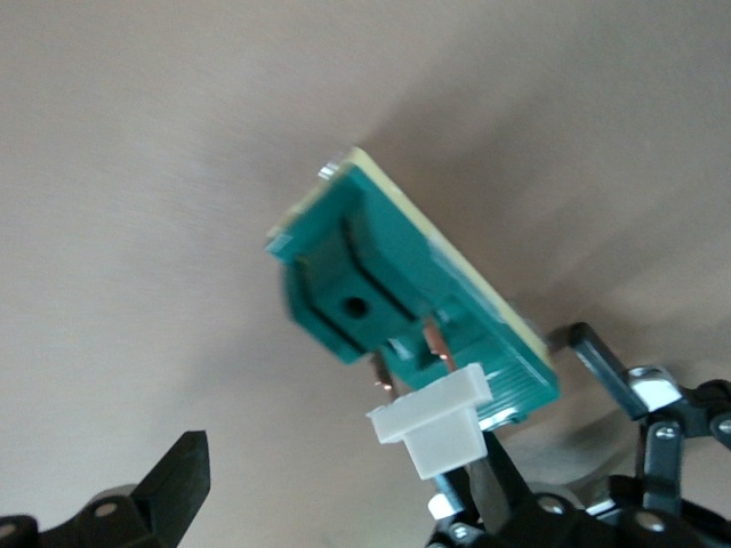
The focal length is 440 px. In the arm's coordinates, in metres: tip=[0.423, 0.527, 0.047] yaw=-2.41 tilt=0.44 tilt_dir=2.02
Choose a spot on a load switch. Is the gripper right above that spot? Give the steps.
Load switch: pixel (417, 291)
Spot straight below the gripper: (356, 355)
Error right in the picture ~ 0.025 m
Error up in the picture ~ 0.064 m
Picture right, in the arm's axes = (cos(yaw), sin(yaw)) = (cos(-2.41), sin(-2.41)) = (-0.744, -0.668)
Picture up, in the arm's axes = (-sin(yaw), cos(yaw)) = (0.668, -0.744)
Move = error right * picture right + error up * picture up = 0.025 * (-0.744, -0.668) + 0.064 * (0.668, -0.744) = (0.024, -0.064) m
Target = tip + move = (0.423, 0.527) + (0.024, -0.064) = (0.447, 0.463) m
Distance to move = sqrt(0.024**2 + (-0.064)**2) = 0.068 m
Lined up (within 0.02 m)? 0.068 >= 0.02, so no
